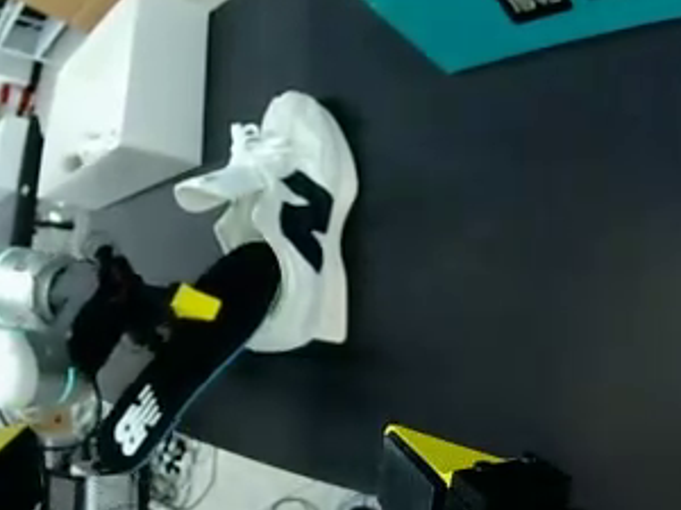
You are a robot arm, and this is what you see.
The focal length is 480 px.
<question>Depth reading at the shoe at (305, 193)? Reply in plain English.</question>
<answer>It's roughly 0.481 m from the lens.</answer>
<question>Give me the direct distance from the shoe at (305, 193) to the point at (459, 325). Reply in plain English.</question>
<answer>Estimated: 0.198 m.</answer>
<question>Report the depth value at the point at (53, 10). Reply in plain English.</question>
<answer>Somewhere near 3.018 m.</answer>
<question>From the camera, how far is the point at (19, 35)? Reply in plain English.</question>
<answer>Approximately 4.188 m.</answer>
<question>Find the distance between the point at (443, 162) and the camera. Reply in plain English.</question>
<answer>It's about 0.451 m away.</answer>
